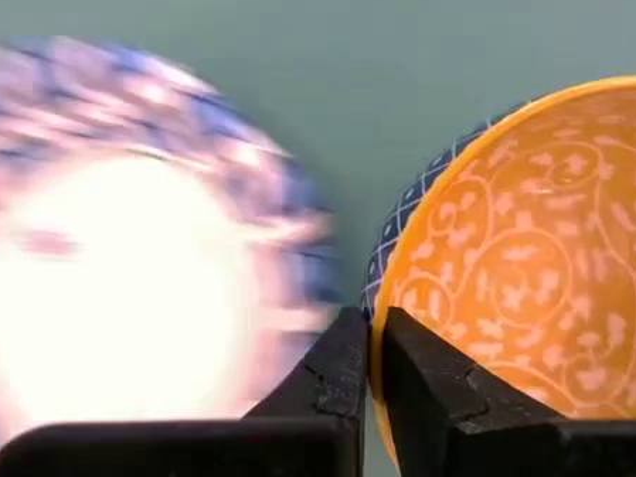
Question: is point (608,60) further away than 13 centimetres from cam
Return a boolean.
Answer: True

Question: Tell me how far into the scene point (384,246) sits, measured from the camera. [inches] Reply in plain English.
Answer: From the viewpoint of this photo, point (384,246) is 4.2 inches away.

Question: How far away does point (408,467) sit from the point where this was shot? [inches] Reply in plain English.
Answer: Relative to the camera, point (408,467) sits at a depth of 3.1 inches.

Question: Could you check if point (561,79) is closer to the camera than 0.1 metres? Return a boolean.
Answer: False

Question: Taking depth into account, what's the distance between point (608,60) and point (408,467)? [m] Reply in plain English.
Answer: Measured point to point, point (608,60) and point (408,467) are 0.200 metres apart.

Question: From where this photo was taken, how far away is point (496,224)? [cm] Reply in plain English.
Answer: Relative to the camera, point (496,224) sits at a depth of 13.1 centimetres.

